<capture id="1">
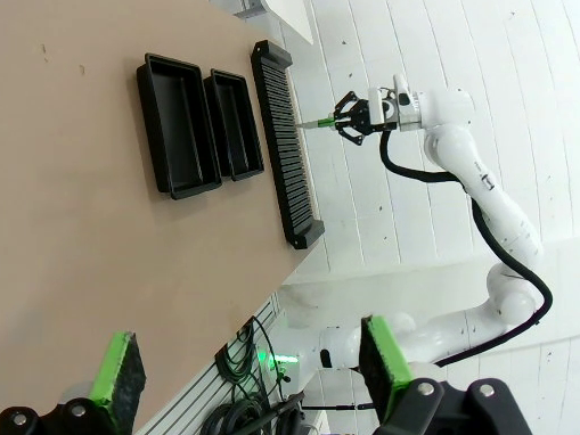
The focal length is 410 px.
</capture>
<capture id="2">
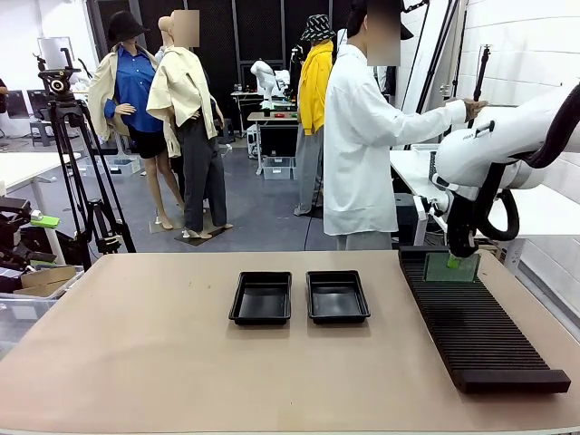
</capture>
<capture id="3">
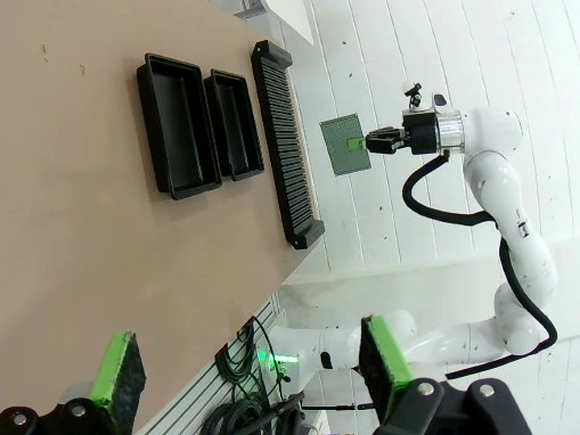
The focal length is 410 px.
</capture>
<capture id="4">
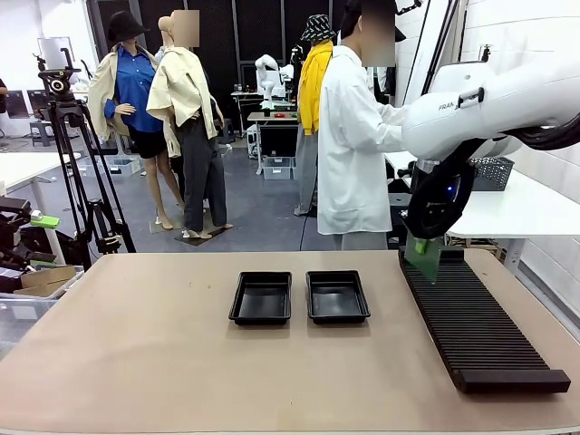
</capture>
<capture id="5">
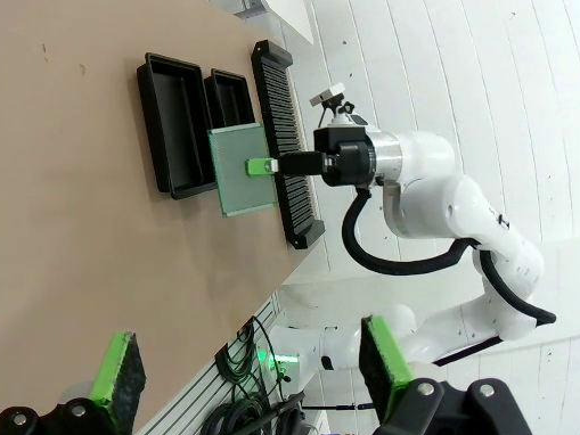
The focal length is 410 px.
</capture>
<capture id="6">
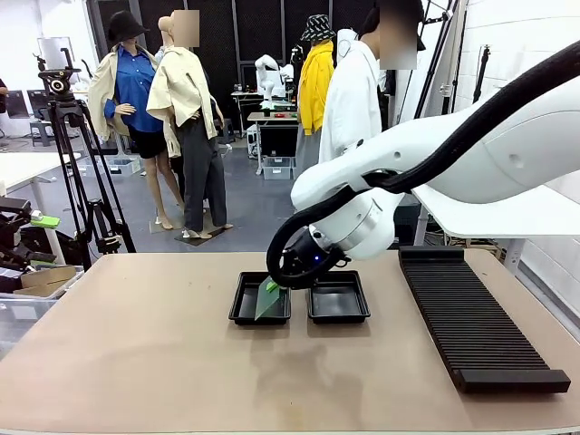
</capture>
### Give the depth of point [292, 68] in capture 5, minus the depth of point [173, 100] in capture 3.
148.5 centimetres

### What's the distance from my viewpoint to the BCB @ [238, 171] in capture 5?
54.0 centimetres

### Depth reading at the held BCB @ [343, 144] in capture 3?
81.1 centimetres

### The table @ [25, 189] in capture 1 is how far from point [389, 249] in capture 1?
193.4 centimetres

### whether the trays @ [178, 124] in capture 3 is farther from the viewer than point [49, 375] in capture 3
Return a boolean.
True

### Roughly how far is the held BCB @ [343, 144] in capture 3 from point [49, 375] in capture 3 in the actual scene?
66.4 centimetres

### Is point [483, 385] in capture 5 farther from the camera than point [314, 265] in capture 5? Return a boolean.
False

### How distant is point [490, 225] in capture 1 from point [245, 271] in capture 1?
51.9 centimetres

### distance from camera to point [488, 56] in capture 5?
171.7 centimetres

